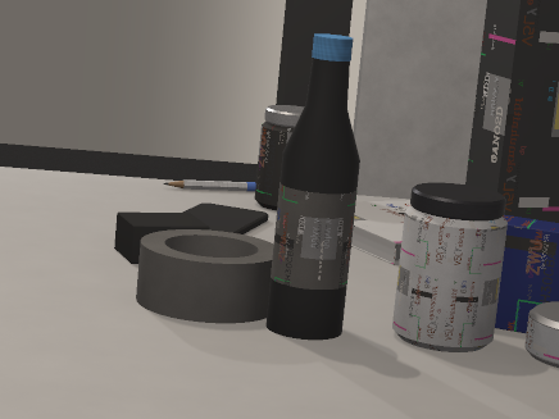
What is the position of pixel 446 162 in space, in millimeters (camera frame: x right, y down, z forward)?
(302, -86, 2911)

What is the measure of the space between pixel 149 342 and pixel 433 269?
0.222 m

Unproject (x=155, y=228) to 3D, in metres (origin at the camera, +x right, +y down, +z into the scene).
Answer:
(-0.108, 0.017, 1.422)

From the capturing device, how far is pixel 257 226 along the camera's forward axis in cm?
161.1

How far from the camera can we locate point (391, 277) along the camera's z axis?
1.463 metres

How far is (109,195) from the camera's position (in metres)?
1.699

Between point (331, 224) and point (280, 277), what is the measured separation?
0.059m

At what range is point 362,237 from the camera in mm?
1557

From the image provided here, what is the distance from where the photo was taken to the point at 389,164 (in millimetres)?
2905

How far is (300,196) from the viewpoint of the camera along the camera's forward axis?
1.223m

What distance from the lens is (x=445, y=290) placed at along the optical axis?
122.9 cm

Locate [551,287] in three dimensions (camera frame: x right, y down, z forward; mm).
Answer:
(221, 63, 1304)

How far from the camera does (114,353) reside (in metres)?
1.165

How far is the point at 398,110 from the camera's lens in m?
2.885
